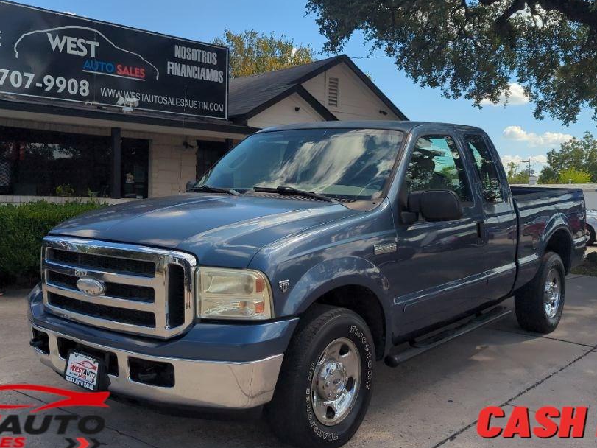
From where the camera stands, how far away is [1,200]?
428 inches

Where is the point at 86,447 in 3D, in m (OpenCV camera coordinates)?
(-1.25, 1.32, 3.66)

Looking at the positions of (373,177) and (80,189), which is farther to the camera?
(80,189)

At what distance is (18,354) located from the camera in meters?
5.54

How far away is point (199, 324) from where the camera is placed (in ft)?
10.3

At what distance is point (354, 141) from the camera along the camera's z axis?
15.0 feet

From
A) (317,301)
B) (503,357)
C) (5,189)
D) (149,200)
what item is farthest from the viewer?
(5,189)

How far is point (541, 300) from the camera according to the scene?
623 cm

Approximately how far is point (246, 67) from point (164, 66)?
2641 centimetres

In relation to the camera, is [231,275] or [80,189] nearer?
[231,275]

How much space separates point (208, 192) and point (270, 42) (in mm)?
35515

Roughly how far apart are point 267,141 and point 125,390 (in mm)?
2492

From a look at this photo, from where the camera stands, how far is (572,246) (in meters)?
6.84

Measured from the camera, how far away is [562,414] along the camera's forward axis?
4.31 meters

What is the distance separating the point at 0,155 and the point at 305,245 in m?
10.2

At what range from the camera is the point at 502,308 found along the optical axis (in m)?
5.67

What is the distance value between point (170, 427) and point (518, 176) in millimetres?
62093

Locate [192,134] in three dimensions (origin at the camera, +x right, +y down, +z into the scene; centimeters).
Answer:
(-226, -191, 1322)

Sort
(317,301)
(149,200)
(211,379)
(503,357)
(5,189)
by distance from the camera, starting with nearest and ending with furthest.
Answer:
(211,379)
(317,301)
(149,200)
(503,357)
(5,189)

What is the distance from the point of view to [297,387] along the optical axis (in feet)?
10.6

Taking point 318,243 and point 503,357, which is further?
point 503,357

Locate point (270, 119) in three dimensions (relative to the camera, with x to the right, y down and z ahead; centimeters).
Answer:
(-69, -259, 1529)

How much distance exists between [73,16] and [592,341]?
9.78 metres
